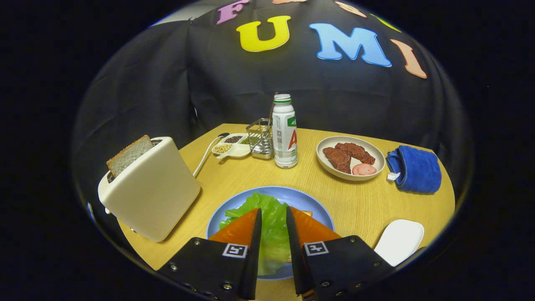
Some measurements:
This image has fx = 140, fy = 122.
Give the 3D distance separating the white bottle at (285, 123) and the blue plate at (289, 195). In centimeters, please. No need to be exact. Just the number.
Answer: 17
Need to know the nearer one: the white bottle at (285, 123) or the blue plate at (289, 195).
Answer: blue plate
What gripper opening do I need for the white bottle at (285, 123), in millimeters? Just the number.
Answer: 54
